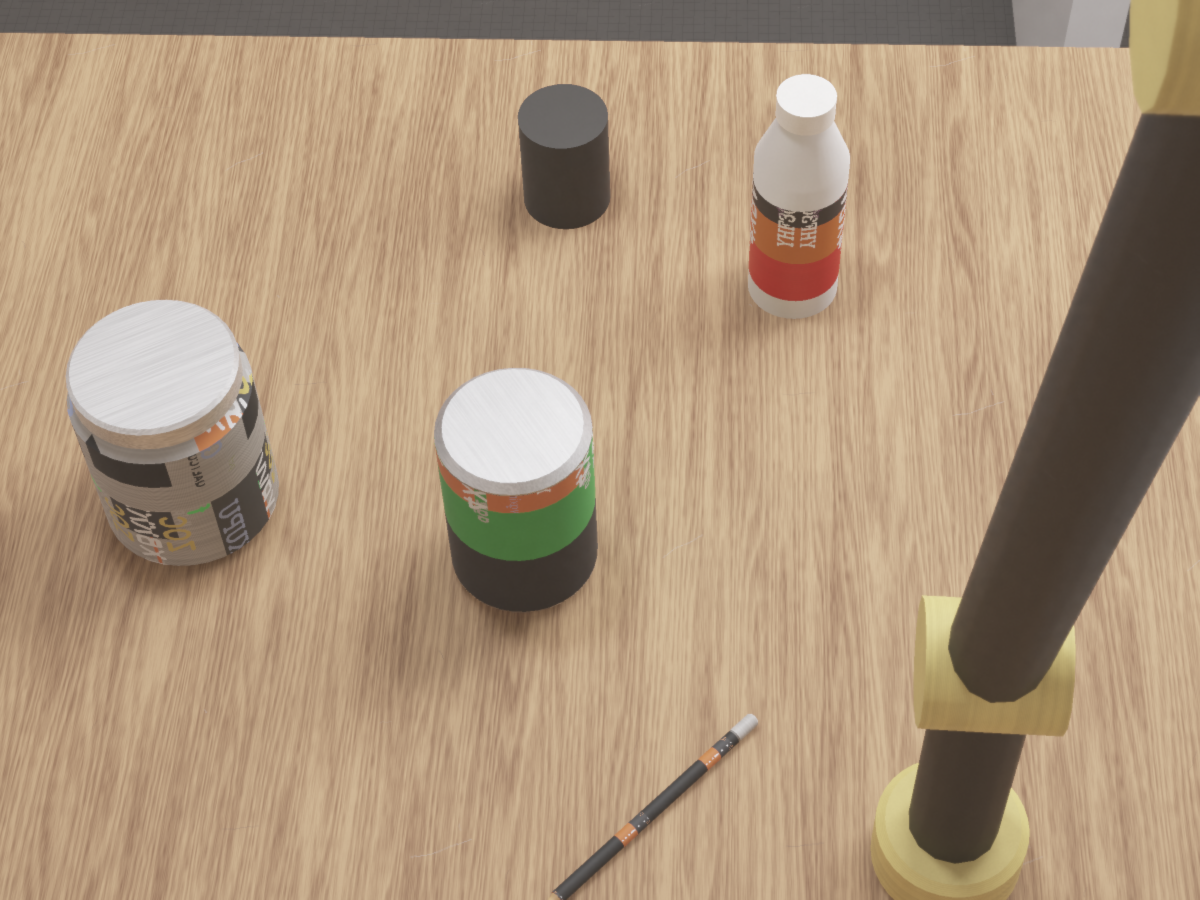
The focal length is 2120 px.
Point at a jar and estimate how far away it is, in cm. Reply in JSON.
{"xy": [172, 432], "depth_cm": 98.7}
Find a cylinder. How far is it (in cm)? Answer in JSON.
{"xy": [564, 155], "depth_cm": 115.5}
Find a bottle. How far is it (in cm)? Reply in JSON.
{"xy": [798, 202], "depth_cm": 108.6}
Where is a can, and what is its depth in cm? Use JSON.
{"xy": [518, 488], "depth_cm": 96.6}
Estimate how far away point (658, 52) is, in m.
1.29
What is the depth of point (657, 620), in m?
1.05
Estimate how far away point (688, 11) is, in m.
2.65
